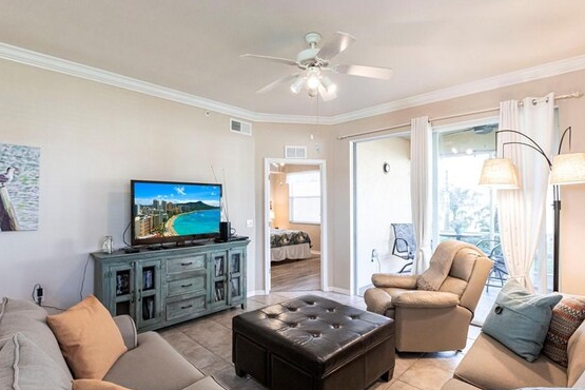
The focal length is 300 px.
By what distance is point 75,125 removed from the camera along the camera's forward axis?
3088 mm

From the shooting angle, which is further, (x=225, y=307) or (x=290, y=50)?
(x=225, y=307)

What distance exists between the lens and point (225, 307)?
12.6 ft

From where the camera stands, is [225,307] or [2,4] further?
[225,307]

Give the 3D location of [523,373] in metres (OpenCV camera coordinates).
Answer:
(1.29, 1.00, 1.68)

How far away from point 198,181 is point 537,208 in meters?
3.92

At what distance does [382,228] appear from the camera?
5.58m

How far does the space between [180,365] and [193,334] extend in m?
1.65

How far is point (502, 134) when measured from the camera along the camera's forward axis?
3.33m

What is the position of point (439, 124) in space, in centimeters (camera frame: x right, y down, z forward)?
(188, -90, 389)

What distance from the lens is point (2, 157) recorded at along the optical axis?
2.66 metres

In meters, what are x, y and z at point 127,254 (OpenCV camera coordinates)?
(-1.68, 0.60, 3.01)

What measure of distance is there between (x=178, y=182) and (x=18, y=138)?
4.93ft

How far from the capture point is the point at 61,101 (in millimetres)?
3010

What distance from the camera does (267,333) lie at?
84.8 inches

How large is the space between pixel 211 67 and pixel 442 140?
125 inches

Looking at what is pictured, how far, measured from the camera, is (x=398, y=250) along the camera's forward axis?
5721mm

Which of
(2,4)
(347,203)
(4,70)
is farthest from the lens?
(347,203)

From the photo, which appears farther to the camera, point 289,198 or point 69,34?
point 289,198

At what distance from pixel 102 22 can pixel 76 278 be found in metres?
2.43

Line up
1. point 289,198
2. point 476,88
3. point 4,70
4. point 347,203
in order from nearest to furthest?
point 4,70
point 476,88
point 347,203
point 289,198

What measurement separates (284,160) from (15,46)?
3.27m

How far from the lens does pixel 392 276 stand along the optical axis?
131 inches
